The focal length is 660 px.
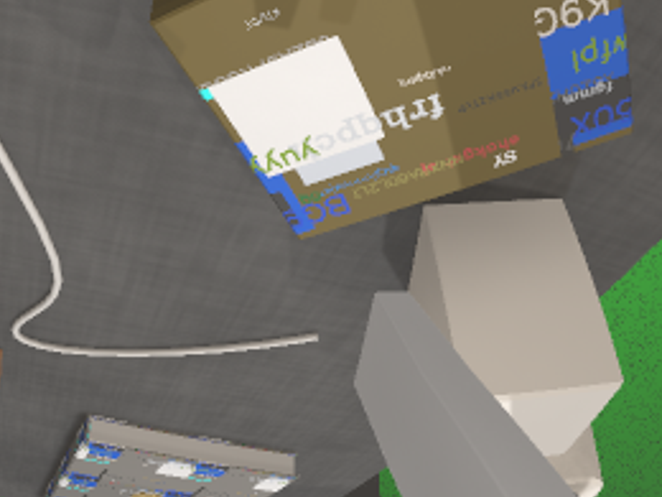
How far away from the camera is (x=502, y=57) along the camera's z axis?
0.15 meters

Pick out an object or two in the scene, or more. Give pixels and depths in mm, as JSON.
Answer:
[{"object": "book", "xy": [164, 470], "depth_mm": 349}, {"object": "block", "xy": [520, 312], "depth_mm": 188}, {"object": "box", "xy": [413, 31], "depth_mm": 139}]

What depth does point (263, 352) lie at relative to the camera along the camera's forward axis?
28.0cm

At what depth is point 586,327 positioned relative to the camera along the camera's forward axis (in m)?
0.18

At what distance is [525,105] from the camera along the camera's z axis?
0.16 meters

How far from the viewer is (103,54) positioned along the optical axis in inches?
6.19

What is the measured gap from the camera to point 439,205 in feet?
0.70

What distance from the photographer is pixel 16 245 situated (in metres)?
0.21

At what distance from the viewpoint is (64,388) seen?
0.30 metres
